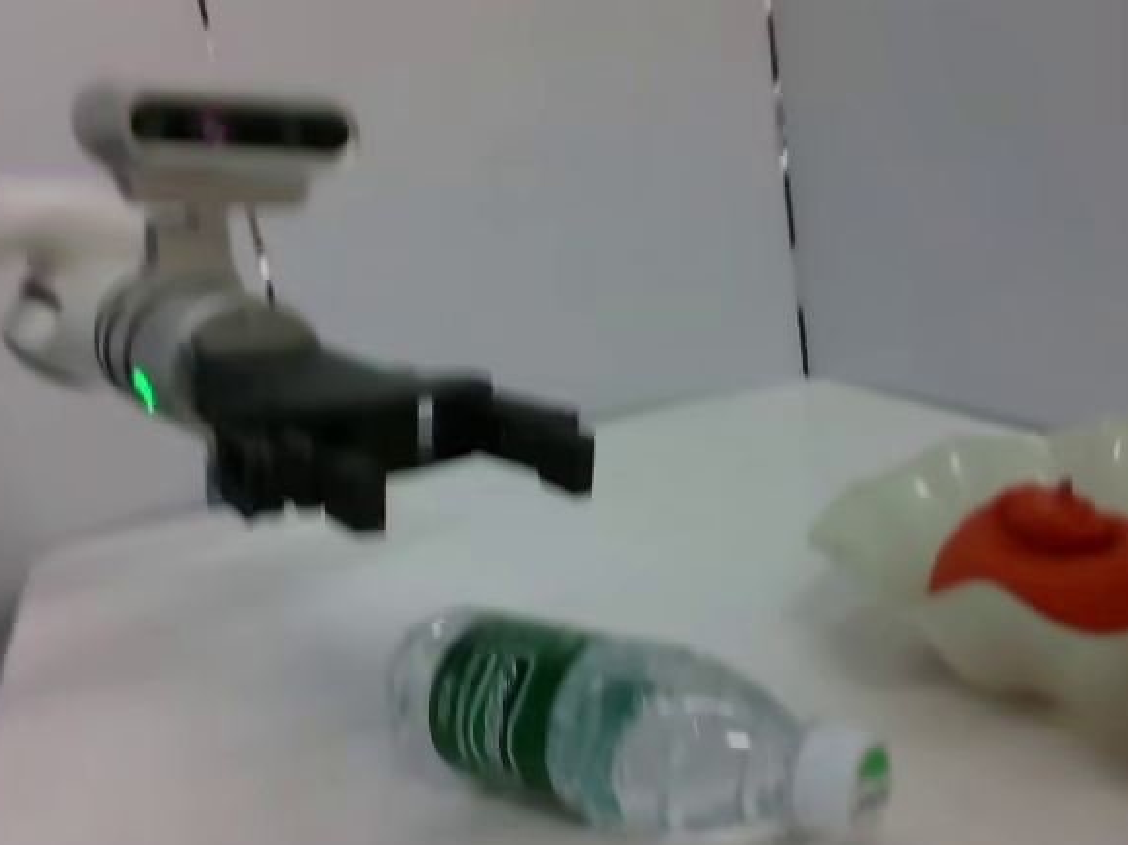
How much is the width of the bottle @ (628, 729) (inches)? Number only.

2.4

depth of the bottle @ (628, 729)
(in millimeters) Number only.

359

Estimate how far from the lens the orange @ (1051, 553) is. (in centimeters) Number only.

43.0

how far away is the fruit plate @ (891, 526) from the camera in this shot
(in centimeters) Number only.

50.8

